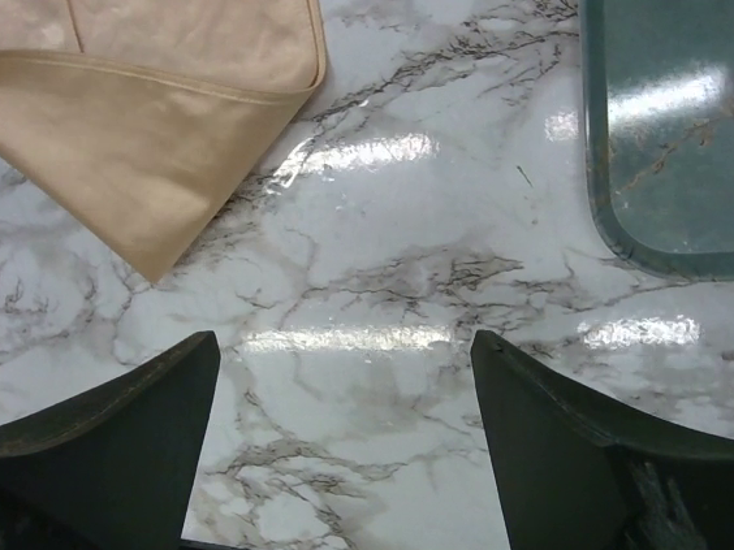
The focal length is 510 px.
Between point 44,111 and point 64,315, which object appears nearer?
point 44,111

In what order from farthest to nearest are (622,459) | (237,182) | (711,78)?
(237,182) > (711,78) > (622,459)

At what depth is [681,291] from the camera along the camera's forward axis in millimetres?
259

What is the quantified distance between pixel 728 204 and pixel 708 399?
101 millimetres

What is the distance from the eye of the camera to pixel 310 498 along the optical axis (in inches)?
14.07

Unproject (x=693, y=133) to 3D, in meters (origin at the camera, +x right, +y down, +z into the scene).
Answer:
(0.155, -0.067, 0.241)

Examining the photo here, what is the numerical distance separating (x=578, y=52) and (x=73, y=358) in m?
0.415

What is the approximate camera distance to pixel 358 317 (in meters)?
0.320

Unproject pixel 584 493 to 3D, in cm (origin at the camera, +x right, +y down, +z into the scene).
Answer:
(3.2, 3.2, 7.4)

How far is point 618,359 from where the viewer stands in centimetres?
27.5

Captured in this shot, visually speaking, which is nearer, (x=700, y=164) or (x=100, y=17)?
(x=700, y=164)

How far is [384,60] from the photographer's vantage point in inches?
11.27

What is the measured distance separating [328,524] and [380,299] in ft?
0.558

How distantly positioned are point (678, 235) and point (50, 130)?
33.7cm

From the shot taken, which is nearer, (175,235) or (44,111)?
(44,111)

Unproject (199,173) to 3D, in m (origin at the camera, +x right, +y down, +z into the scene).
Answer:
(-0.100, -0.061, 0.304)

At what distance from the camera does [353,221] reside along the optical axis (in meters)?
0.310

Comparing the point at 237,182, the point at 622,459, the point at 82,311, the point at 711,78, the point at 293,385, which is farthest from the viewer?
the point at 82,311

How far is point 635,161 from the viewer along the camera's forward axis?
9.88 inches

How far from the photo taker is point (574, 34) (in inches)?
9.99

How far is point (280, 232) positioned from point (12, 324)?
0.270 metres

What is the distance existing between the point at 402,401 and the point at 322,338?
0.065 metres

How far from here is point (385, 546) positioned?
34.5cm
